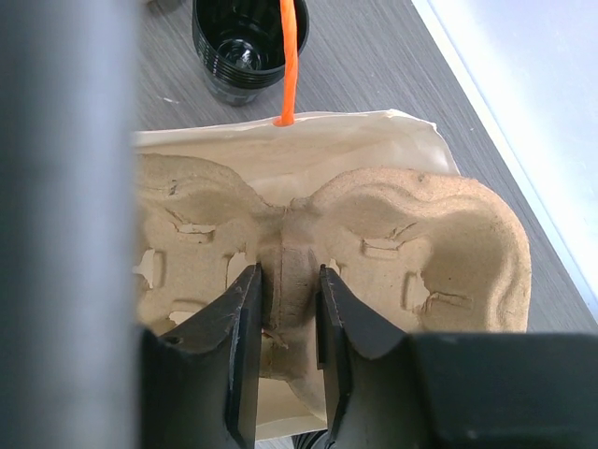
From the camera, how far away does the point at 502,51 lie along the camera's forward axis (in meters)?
0.459

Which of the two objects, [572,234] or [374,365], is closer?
[374,365]

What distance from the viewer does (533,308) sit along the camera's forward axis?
1.747 ft

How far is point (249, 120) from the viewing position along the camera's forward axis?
0.403m

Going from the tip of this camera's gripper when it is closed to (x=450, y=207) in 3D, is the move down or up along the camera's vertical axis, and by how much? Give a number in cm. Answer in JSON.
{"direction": "up", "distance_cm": 2.5}

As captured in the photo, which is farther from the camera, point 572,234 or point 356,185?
point 572,234

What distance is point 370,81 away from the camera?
1.456 ft

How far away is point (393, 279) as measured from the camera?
177mm

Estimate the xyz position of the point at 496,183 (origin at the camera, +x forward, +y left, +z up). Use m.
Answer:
(0.504, -0.272, 0.056)

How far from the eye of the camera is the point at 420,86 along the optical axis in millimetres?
465

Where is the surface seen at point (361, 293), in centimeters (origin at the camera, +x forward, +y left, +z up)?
(17.6, -2.9, -3.3)

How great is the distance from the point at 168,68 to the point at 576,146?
0.499 m

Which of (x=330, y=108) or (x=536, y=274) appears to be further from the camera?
(x=536, y=274)

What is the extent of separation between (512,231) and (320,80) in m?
0.332

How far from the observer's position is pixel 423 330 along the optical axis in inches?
6.89

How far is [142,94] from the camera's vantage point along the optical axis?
1.215 feet

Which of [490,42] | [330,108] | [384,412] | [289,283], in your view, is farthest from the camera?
[490,42]

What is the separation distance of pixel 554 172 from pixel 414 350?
597 millimetres

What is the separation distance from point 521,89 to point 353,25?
23.5 centimetres

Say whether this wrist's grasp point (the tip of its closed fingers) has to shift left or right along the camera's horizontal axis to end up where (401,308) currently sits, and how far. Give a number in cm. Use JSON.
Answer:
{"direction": "right", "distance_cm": 5.1}

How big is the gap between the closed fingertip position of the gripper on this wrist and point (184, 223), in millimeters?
66

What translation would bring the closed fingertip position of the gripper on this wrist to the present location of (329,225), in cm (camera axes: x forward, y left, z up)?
(0.5, -1.5, 1.7)

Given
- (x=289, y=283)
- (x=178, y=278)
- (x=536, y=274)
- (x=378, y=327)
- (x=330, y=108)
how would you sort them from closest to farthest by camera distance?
(x=378, y=327) → (x=289, y=283) → (x=178, y=278) → (x=330, y=108) → (x=536, y=274)

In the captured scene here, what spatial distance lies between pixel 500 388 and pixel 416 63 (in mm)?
501

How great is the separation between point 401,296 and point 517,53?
424mm

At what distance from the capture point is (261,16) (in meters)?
0.332

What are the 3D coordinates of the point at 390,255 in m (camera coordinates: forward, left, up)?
(0.177, -0.043, -0.015)
